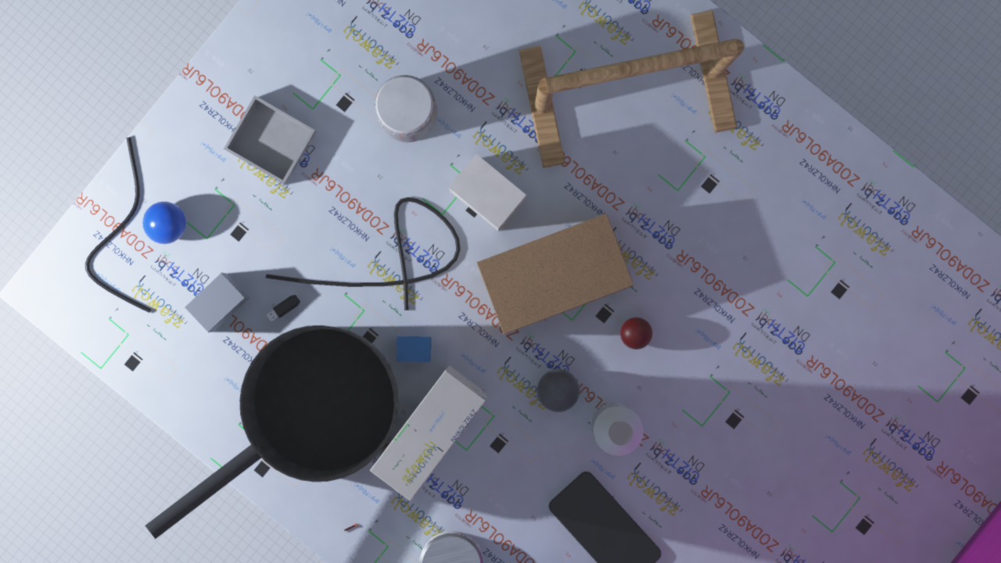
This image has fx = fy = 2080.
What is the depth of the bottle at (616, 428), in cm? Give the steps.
Physical span ≈ 7.0 cm
Endpoints: (597, 409), (636, 448)
Apparent span = √((636 - 597)² + (448 - 409)²) = 55 px
Distance from the camera = focal length × physical span / apparent span = 2080 × 7.0 / 55 = 264.7 cm
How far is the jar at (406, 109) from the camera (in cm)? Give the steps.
Physical span ≈ 8.6 cm
Endpoints: (391, 78), (421, 138)
Apparent span = √((421 - 391)² + (138 - 78)²) = 67 px
Distance from the camera = focal length × physical span / apparent span = 2080 × 8.6 / 67 = 267.0 cm
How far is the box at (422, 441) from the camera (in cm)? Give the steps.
Physical span ≈ 16.0 cm
Endpoints: (390, 485), (468, 380)
Apparent span = √((468 - 390)² + (485 - 380)²) = 131 px
Distance from the camera = focal length × physical span / apparent span = 2080 × 16.0 / 131 = 254.0 cm
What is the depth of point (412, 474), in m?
2.543
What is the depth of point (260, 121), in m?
2.763
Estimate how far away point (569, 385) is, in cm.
271.0
